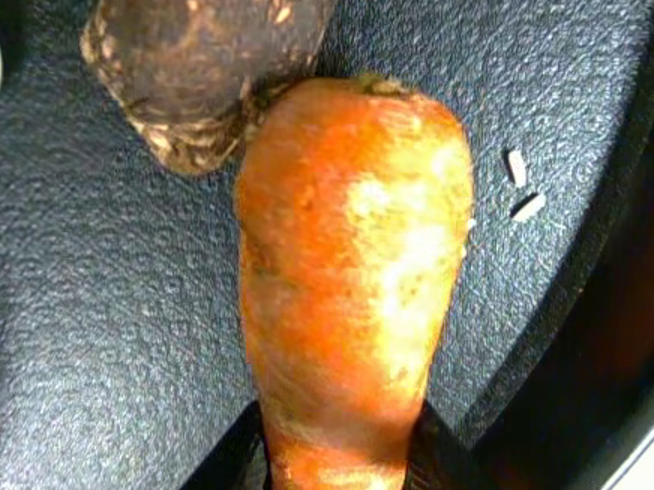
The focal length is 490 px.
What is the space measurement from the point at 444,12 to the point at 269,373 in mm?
63

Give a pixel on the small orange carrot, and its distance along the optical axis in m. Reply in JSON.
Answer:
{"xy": [350, 280], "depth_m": 0.061}

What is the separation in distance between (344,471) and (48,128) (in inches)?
2.83

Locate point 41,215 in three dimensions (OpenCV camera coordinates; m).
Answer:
(-0.049, -0.005, 0.085)

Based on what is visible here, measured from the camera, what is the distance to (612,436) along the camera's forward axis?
0.290ft

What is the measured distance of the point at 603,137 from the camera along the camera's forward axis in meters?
0.086

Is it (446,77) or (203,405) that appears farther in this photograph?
(203,405)

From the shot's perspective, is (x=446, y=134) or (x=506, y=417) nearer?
(x=446, y=134)

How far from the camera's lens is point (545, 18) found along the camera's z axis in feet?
0.258

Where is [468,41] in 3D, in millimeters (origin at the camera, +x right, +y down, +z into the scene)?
(23, -33, 79)

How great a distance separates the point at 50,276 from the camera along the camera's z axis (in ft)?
0.292

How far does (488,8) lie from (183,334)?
80 mm

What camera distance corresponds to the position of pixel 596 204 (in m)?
0.091

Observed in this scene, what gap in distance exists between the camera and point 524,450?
0.336ft

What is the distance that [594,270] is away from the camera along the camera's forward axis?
0.096 metres

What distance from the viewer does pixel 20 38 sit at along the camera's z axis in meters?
0.074
